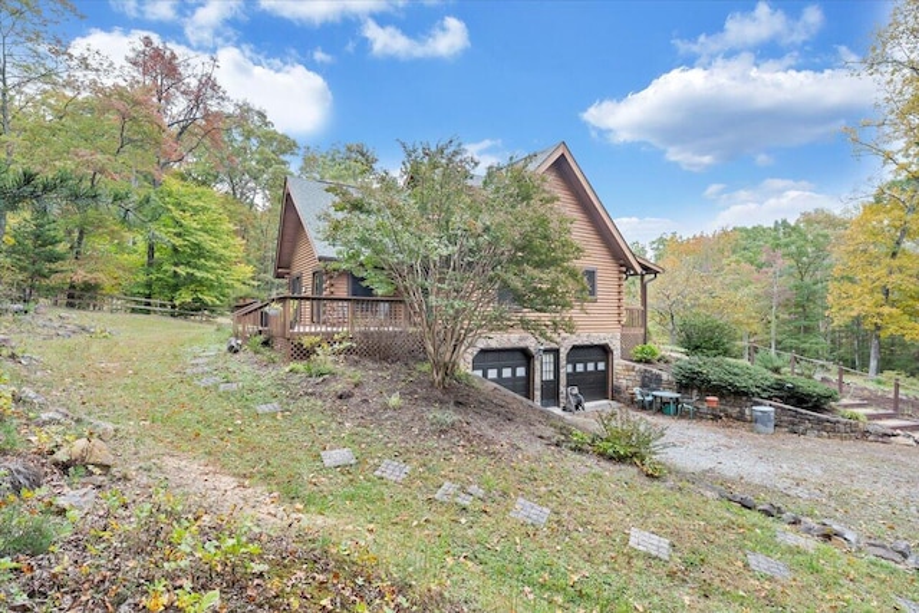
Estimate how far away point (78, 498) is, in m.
3.135
